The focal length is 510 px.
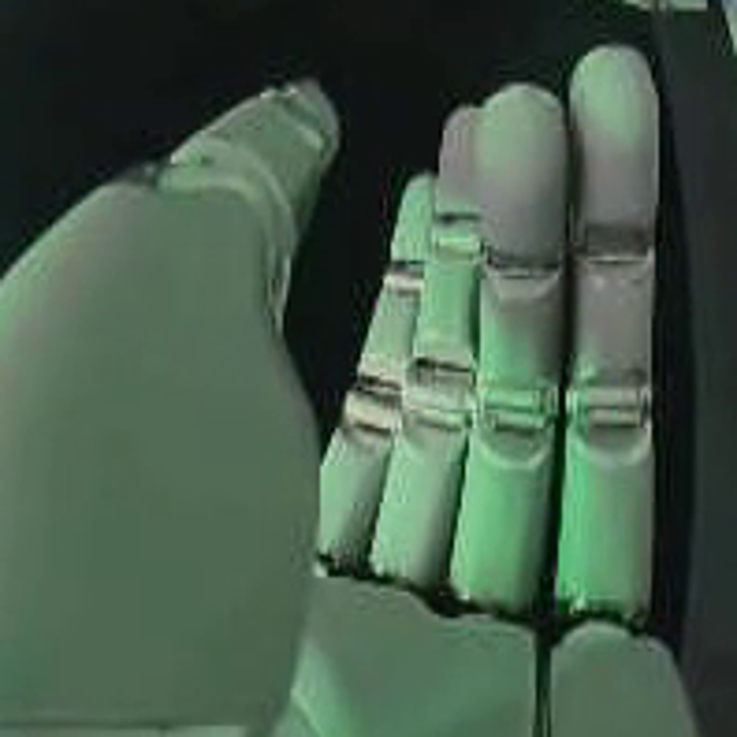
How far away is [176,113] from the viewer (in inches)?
27.93

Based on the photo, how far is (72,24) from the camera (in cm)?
78.1

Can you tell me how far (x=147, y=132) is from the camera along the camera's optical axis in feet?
2.334

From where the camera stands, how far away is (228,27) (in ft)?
2.365

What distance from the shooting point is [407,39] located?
0.664 m

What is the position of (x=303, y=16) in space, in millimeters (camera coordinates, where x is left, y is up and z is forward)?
(90, 441, 703)

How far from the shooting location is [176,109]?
28.00 inches

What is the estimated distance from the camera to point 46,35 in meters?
0.789

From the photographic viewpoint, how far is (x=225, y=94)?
27.51 inches

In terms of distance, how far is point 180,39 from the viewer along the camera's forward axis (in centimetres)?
73.2
